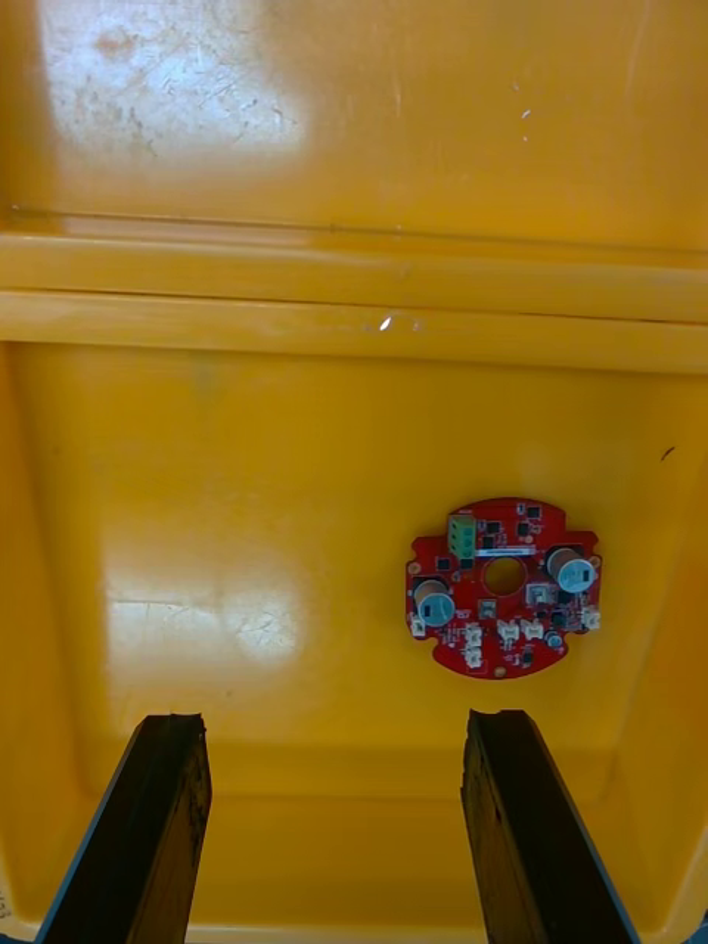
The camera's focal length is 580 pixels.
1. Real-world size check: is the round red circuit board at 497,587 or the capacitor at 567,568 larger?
the round red circuit board
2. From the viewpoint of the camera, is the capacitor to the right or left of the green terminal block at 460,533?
right
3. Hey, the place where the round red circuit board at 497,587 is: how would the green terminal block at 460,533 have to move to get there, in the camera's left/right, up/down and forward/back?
21 mm to the right / 28 mm down / 18 mm forward
